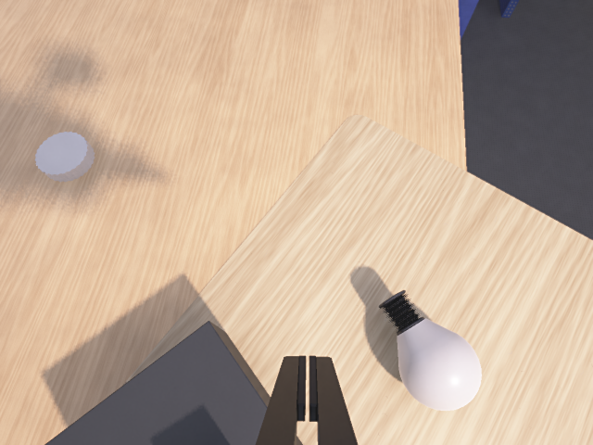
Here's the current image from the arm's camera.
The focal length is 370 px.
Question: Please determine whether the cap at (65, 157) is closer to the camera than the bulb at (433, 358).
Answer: No

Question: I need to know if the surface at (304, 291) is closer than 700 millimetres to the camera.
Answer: Yes

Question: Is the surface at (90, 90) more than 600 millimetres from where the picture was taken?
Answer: No

